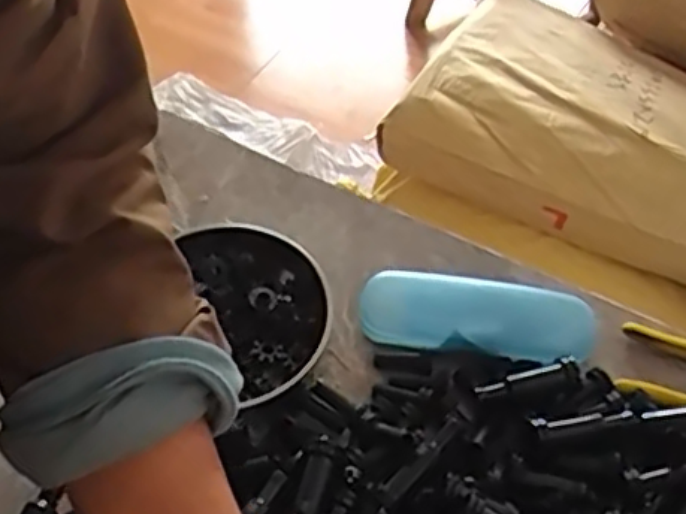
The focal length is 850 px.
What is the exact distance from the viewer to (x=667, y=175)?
133.4 cm

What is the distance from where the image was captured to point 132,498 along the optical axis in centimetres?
32.0

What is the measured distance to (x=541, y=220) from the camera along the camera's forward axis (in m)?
1.429

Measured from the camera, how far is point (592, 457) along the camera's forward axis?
19.89 inches

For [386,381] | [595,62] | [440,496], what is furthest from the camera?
[595,62]

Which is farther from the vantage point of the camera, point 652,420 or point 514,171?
point 514,171

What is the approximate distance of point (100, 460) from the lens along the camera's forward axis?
321mm

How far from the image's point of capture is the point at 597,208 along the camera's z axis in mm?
1339

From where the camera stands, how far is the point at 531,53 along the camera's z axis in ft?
4.844

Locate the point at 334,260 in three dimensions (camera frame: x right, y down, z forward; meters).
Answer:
(-0.006, 0.002, 0.615)

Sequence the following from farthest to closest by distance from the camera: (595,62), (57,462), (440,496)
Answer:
(595,62) > (440,496) > (57,462)

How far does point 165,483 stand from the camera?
323 mm

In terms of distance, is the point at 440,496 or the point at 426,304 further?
the point at 426,304

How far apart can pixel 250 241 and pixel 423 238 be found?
0.418ft

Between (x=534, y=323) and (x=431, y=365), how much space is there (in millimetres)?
71

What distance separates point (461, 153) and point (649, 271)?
1.252 ft

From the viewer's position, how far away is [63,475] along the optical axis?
0.329 meters

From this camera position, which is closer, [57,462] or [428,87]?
[57,462]

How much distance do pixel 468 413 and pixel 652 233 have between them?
0.912 metres

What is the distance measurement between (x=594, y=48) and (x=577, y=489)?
1.147 metres

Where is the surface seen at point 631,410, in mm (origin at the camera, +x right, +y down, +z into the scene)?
(176, 93, 524)

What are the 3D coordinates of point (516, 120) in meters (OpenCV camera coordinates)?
(0.287, -0.227, 1.398)

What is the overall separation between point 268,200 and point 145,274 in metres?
0.327
